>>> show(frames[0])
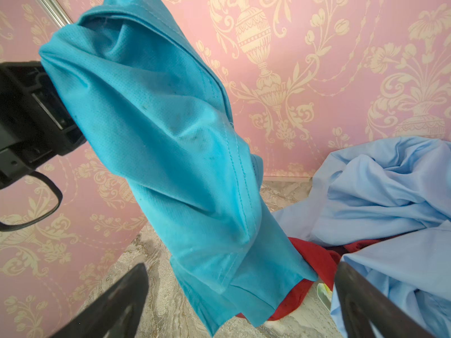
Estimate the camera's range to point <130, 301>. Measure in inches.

3.3 inches

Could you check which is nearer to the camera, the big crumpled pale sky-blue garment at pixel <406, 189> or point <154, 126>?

point <154, 126>

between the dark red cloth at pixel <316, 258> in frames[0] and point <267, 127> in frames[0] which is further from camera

point <267, 127> in frames[0]

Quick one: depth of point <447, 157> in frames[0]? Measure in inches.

11.5 inches

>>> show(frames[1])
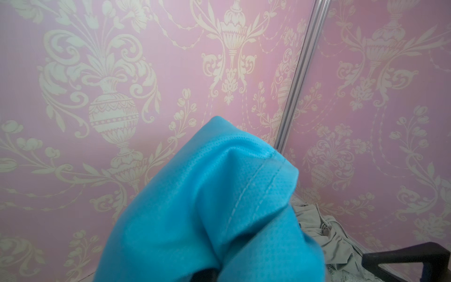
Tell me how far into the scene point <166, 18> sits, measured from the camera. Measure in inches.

11.5 inches

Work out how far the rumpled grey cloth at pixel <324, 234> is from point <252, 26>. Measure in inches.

24.6 inches

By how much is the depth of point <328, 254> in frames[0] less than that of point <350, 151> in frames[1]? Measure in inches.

9.9 inches

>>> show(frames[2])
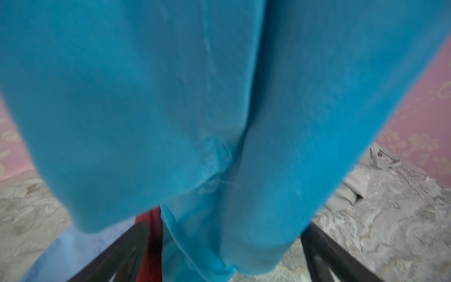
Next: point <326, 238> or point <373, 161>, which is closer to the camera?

point <326, 238>

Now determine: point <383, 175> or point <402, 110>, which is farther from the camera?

point <402, 110>

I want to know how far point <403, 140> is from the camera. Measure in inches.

16.8 inches

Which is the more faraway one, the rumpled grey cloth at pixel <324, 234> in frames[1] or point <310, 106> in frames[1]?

point <310, 106> in frames[1]

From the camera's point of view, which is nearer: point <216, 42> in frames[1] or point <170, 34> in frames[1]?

point <170, 34> in frames[1]

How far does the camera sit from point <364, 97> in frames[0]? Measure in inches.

14.3 inches

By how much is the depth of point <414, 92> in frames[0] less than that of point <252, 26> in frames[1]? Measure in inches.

3.5 inches

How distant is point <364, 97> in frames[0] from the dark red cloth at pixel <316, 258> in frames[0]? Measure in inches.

12.3 inches

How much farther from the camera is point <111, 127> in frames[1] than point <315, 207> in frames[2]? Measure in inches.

9.6 inches

